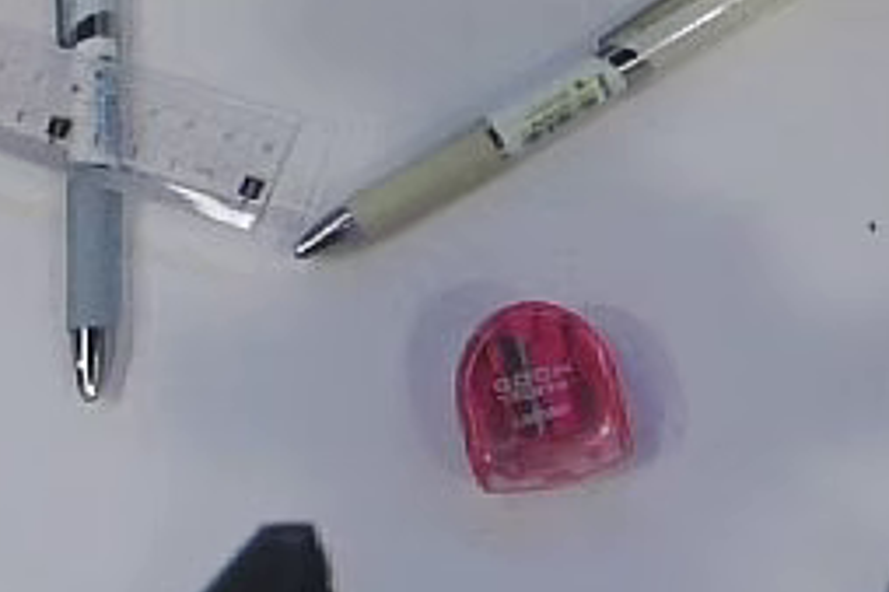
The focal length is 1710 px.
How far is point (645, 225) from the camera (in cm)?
41.0
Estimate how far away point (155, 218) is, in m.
0.414
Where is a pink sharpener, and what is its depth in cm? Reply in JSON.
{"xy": [540, 397], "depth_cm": 37.8}
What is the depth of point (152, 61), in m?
0.428
